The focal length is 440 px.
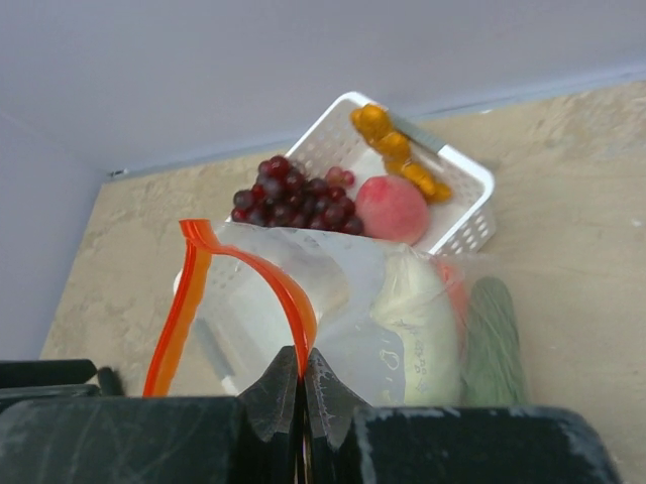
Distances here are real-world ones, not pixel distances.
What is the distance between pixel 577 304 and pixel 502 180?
0.14 meters

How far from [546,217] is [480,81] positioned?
0.546 ft

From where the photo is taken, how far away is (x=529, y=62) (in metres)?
0.43

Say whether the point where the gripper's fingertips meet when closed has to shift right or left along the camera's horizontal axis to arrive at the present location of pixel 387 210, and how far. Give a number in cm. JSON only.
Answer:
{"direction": "right", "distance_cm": 6.7}

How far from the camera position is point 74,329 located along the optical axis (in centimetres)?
69.2

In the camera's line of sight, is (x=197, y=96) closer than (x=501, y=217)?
No

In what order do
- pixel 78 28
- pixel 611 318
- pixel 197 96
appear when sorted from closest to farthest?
pixel 611 318 < pixel 78 28 < pixel 197 96

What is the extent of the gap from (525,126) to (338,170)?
0.644 feet

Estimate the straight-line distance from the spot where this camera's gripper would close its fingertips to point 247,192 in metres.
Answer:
0.30

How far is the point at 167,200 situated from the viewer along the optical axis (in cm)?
70.2

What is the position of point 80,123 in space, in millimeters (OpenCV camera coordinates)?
(-392, -191, 689)

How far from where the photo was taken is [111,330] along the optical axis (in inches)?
25.39

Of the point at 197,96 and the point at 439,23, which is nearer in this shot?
the point at 439,23

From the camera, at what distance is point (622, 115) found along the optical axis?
40.8cm

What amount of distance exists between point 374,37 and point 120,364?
20.99 inches

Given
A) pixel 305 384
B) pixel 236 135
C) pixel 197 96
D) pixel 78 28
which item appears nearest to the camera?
pixel 305 384

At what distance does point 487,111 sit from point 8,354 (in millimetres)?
796

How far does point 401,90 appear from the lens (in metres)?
0.50

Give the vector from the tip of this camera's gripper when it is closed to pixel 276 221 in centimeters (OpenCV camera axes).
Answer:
(-3.8, -5.8, 27.8)

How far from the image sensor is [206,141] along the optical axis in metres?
0.68

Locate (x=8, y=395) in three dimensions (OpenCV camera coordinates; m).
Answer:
(-0.168, 0.082, 0.224)

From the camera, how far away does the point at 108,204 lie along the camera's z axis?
2.582ft

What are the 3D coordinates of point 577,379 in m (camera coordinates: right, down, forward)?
(0.199, 0.108, 0.346)

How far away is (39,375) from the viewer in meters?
0.31

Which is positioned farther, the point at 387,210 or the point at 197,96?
the point at 197,96

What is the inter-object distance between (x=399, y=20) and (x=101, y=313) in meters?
0.59

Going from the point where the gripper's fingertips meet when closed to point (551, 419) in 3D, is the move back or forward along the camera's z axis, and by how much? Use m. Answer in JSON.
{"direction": "back", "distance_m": 0.111}
